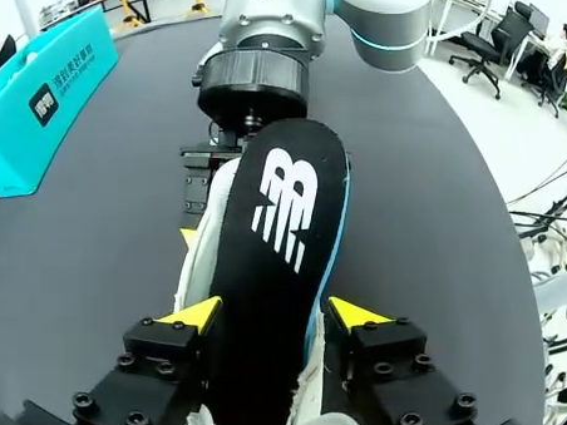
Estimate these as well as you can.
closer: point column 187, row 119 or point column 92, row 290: Point column 92, row 290
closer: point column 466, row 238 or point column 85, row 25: Point column 466, row 238
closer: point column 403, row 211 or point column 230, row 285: Point column 230, row 285
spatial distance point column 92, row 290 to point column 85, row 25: 0.496 meters
